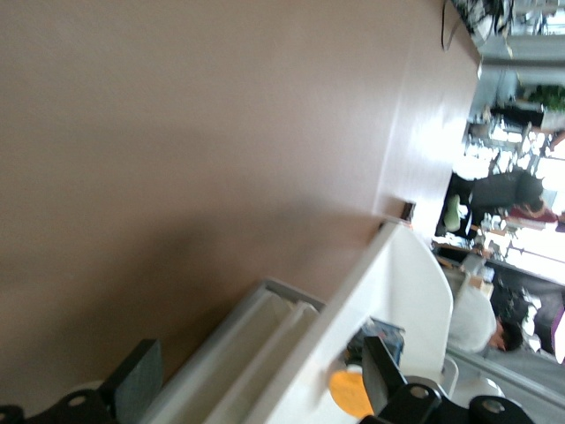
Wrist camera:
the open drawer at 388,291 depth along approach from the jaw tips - 23.8 centimeters
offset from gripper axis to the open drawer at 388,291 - right: 13.3 centimeters and down: 4.9 centimeters
